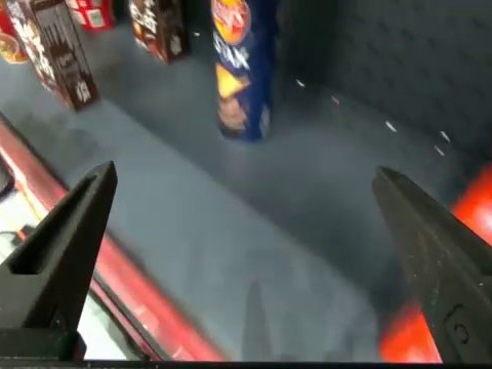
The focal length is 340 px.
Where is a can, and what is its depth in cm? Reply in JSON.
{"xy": [243, 16], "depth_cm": 30.0}
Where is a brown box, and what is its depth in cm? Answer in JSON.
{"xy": [157, 19], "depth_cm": 49.6}
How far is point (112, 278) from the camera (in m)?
0.365
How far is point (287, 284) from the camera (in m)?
0.321
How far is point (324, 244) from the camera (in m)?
0.345
